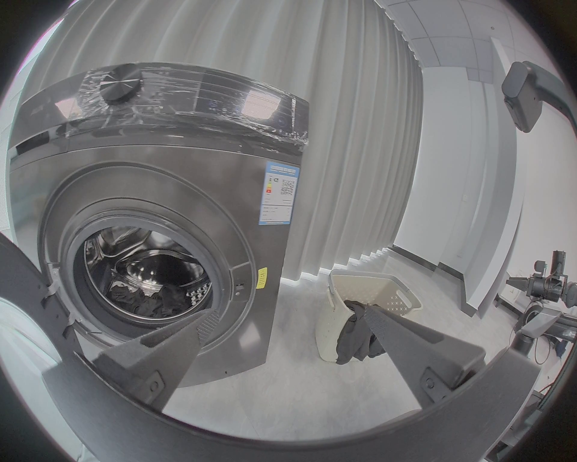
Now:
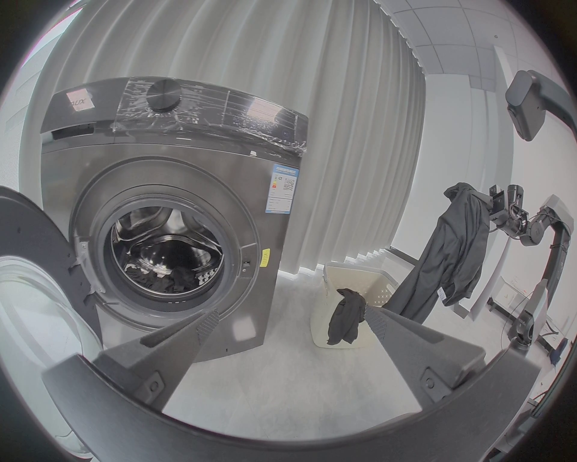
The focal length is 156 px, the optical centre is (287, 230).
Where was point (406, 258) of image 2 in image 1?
[409, 256]
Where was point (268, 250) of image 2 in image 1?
[264, 269]
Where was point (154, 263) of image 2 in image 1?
[143, 278]
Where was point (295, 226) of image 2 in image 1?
[296, 231]
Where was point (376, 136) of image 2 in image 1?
[377, 131]
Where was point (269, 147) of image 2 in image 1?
[260, 140]
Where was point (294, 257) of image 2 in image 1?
[295, 262]
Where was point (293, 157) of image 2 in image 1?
[292, 151]
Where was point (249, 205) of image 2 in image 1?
[237, 217]
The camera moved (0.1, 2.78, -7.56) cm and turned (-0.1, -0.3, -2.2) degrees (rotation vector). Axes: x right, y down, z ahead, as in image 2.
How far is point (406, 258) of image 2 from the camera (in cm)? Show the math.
In image 1: (409, 256)
Lens distortion: too large to triangulate
Depth by eye ≈ 192.3 cm
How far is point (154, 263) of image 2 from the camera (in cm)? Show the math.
In image 1: (143, 278)
Lens distortion: too large to triangulate
Depth by eye ≈ 51.2 cm
